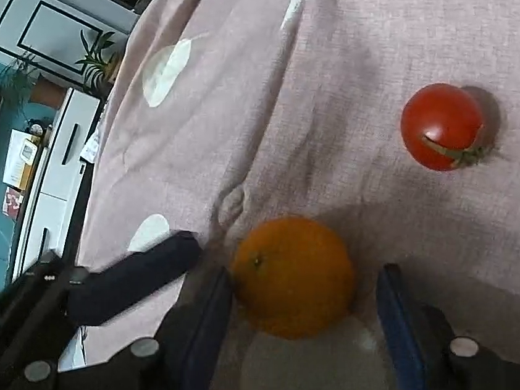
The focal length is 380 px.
Suppose wrapping paper unrolled sideways across the frame reached the darker red tomato near (x=443, y=117) first and the orange near (x=292, y=268) second. Which edge, right or left, did it start at?
right

If the robot visits the darker red tomato near (x=443, y=117) first and then the orange near (x=292, y=268), which way does it travel between them, right or left?
left

